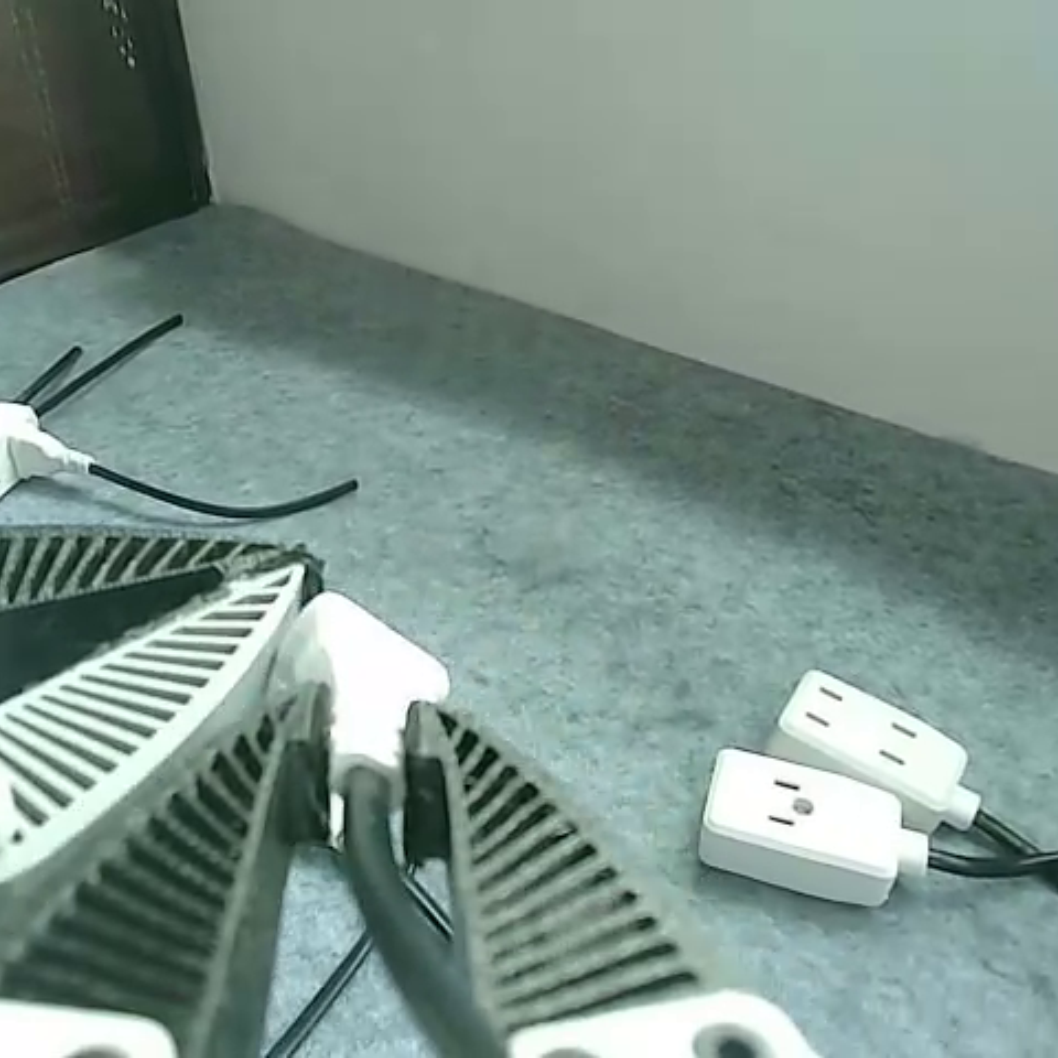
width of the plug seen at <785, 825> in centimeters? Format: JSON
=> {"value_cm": 3.2}
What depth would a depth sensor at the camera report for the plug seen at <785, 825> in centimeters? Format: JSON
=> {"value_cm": 26.4}
